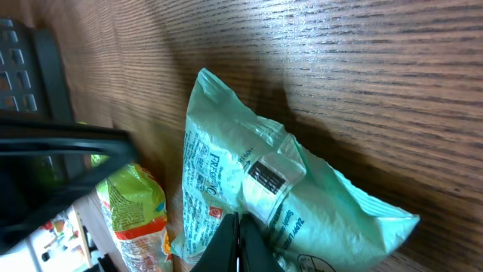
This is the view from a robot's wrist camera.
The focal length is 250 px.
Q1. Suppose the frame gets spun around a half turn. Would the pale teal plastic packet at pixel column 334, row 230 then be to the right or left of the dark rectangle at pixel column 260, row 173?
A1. Left

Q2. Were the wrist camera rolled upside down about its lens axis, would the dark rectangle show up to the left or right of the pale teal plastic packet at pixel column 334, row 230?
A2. Right

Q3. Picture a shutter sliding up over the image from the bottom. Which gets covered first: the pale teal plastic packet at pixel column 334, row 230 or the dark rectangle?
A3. The pale teal plastic packet

